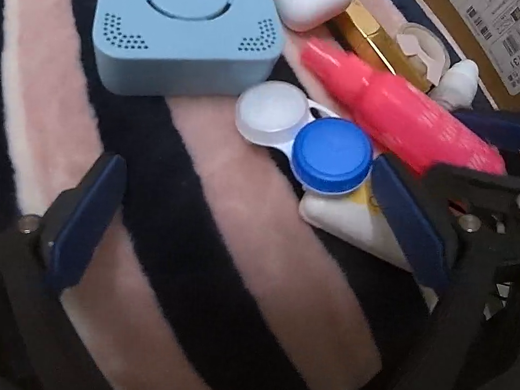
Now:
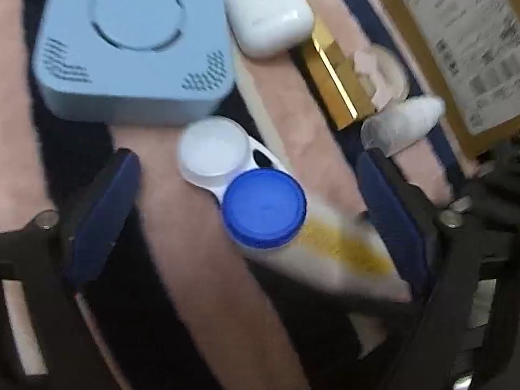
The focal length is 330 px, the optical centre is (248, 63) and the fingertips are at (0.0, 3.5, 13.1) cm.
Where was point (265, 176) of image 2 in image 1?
[330, 123]
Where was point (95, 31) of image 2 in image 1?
[150, 6]
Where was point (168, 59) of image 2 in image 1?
[221, 26]
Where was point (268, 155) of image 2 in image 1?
[325, 111]
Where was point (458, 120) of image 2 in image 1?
[497, 82]
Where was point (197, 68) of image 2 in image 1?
[250, 34]
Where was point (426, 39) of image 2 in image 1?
[457, 8]
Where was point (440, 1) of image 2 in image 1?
out of view
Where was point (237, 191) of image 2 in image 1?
[306, 137]
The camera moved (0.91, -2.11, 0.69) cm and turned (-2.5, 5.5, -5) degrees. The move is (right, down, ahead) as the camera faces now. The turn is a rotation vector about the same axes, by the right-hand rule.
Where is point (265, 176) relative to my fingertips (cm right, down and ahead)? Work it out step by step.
In image 1: (330, 123)
Lens distortion: small
Corrected for the turn = (330, 123) rotated by (2.5, -5.5, 5) degrees = (292, 113)
Shift in y = 113 - 176 = -63 px
Pixels from centre = 113 - 63 = 50 px
Depth = (focal length · move down - pixels from centre · move ahead) / shift = (330 · (-2.11) - 50 · 0.69) / (-63) = (-696.3 - 34.5) / (-63) = -730.8 / (-63) = 11.6 cm
Right of the camera = (x - centre x) · depth / focal length = (265 - 248) · 11.6 / 330 = 0.6 cm
Down from the camera = (y - centre y) · depth / focal length = (176 - 63) · 11.6 / 330 = 4.0 cm
Offset = (right, down, depth) - fingertips = (0.6, 4.0, 11.6) - (0.0, 3.5, 13.1) = (0.6, 0.5, -1.5) cm
Would closing now pinch that exact spot? yes
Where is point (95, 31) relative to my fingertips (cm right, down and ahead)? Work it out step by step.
In image 1: (150, 6)
Lens distortion: large, but it has little effect on this depth
Corrected for the turn = (150, 6) rotated by (2.5, -5.5, 5) degrees = (120, -21)
Shift in y = -21 - 31 = -52 px
Pixels from centre = -21 - 63 = -84 px
Depth = (focal length · move down - pixels from centre · move ahead) / shift = (330 · (-2.11) - (-84) · 0.69) / (-52) = (-696.3 - (-57.96)) / (-52) = -638.34 / (-52) = 12.3 cm
Right of the camera ≈ -6.2 cm
Down from the camera ≈ -1.3 cm
Offset = (right, down, depth) - fingertips = (-6.2, -1.3, 12.3) - (0.0, 3.5, 13.1) = (-6.2, -4.8, -0.8) cm
Would closing now pinch that exact spot? no
